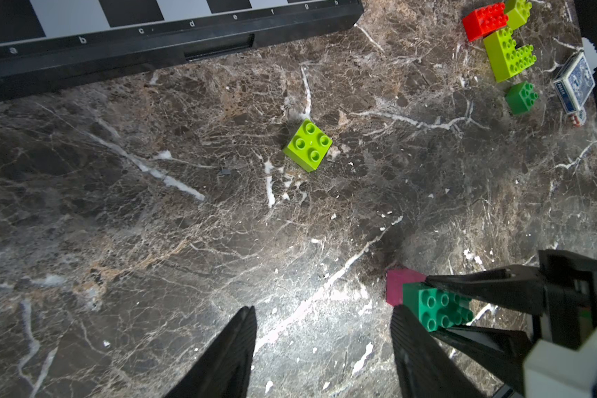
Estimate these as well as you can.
Prompt: quick one: in the image, would the pink brick seen at (398, 276) go down or up to get to the lime square brick seen at (310, 143)?
Response: Up.

Prompt: Which side of the frame must the pink brick seen at (398, 276) be shifted toward so it is in line with the gripper?
Response: Left.

